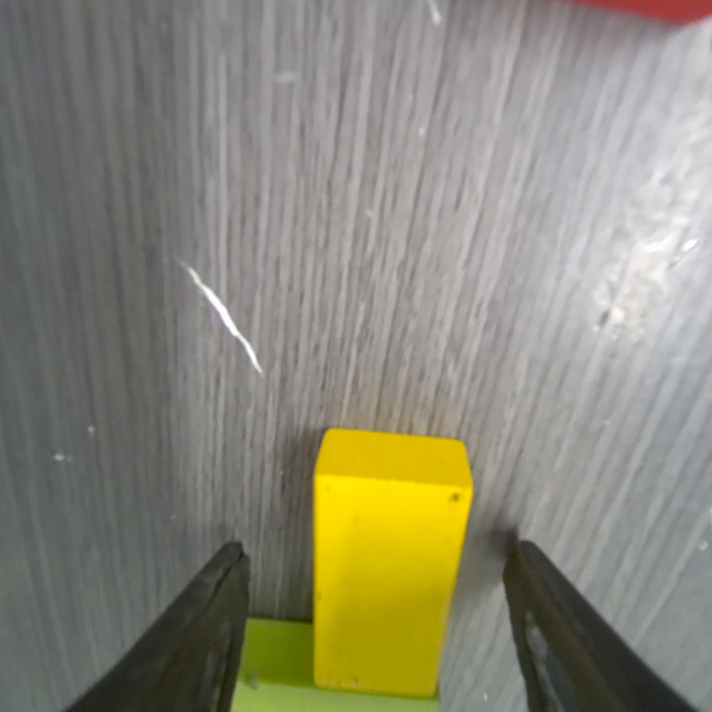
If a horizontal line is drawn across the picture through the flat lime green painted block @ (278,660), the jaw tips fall above it.
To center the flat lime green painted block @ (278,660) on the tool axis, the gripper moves 2.4cm left and 2.6cm down.
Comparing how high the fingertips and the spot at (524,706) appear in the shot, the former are higher.
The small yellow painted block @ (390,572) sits 1.6cm from the gripper's fingertips.
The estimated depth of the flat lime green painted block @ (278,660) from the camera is 10.2cm.
